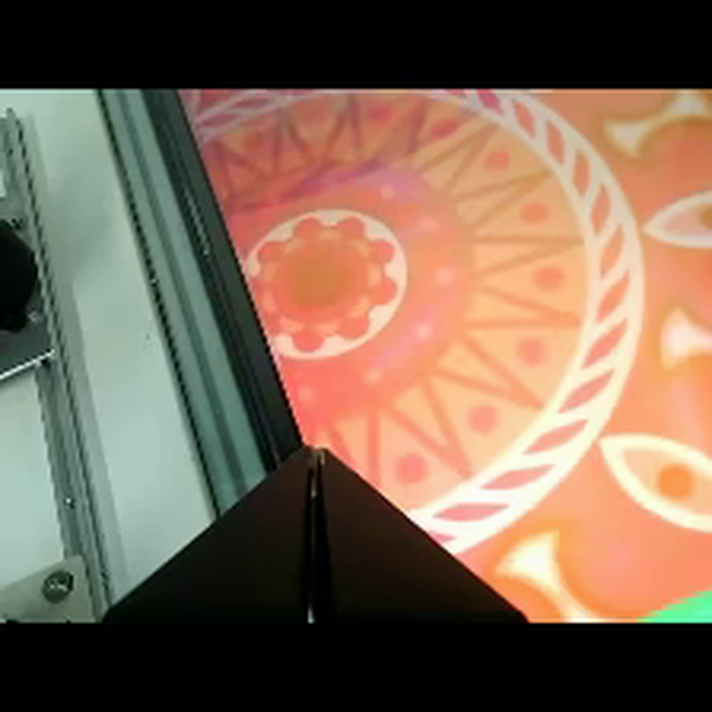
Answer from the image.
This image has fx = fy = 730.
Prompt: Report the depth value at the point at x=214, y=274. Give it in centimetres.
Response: 56.2 cm

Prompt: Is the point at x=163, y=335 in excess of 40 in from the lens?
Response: no

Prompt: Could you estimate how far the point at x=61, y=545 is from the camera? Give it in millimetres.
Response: 500 mm

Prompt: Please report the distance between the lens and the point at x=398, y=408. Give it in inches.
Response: 18.7 in

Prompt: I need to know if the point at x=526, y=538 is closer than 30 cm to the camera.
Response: no

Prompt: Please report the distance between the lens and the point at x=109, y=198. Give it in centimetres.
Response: 63.5 cm

